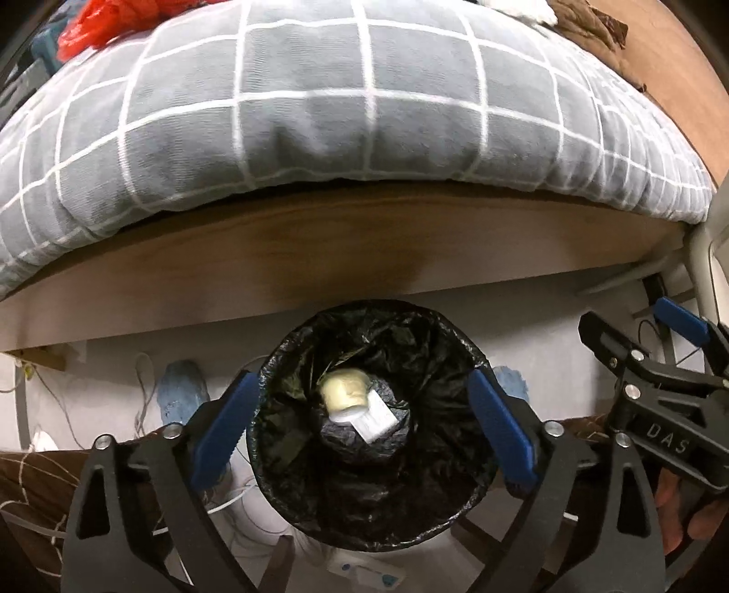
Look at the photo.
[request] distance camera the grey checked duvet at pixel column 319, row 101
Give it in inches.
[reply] 3.1 inches
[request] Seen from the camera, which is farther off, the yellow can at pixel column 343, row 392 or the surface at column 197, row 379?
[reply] The surface at column 197, row 379
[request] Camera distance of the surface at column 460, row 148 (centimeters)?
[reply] 9.8 centimeters
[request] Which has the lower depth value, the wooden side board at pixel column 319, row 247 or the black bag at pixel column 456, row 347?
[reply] The wooden side board
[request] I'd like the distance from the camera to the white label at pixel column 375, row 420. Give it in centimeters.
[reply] 39.4 centimeters
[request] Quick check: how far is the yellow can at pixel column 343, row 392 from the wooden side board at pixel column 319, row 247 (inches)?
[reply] 10.6 inches
